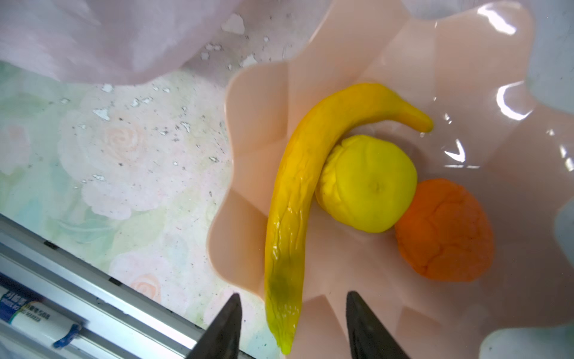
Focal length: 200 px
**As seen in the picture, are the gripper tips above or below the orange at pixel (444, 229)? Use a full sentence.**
In the picture, the gripper tips are below the orange at pixel (444, 229).

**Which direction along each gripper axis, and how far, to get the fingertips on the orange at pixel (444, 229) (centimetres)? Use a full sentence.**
The fingertips will meet the orange at pixel (444, 229) after a gripper-frame move of 9.7 centimetres right, 0.8 centimetres up and 4.0 centimetres forward.

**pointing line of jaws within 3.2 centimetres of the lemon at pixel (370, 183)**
No

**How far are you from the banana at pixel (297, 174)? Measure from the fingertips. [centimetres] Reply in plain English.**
Straight-line range from the fingertips to the banana at pixel (297, 174): 6.2 centimetres.

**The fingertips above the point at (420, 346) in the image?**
Yes.

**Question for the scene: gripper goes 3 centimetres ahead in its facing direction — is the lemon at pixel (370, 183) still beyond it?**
Yes

